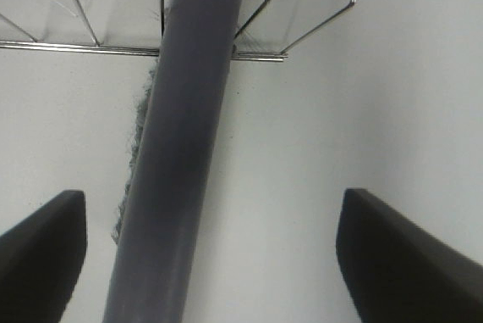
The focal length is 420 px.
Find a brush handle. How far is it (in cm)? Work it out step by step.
Position in the image: (160, 221)
Opposite edges: (146, 117), (216, 131)
Apparent size = sqrt((216 - 146)^2 + (131 - 117)^2) = 71 px
Physical size ≈ 2.8 cm
Depth = focal length * physical size / apparent size = 420 * 2.8 / 71 = 16.6 cm
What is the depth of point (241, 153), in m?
0.270
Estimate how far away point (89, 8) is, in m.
0.260
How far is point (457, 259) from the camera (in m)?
0.082
